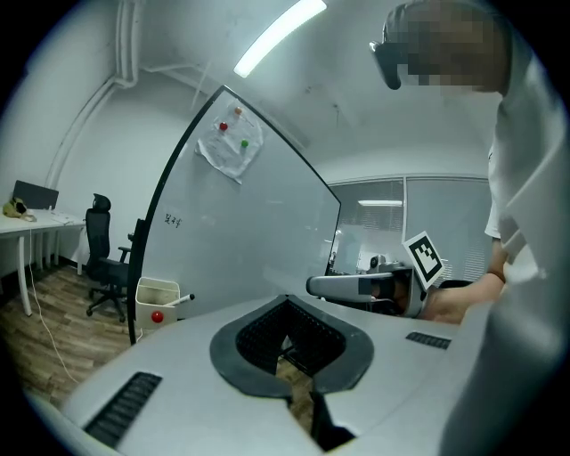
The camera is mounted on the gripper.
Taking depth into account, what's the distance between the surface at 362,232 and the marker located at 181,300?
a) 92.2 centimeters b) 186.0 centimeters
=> b
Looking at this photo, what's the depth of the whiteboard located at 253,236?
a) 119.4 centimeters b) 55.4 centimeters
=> b
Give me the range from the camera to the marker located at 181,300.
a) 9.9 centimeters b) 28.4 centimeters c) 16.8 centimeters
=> b
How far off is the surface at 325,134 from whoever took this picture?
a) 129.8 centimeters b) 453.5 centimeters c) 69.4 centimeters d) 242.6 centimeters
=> d
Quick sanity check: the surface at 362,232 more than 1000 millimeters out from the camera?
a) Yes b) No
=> a
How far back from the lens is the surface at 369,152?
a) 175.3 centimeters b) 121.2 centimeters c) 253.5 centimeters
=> a
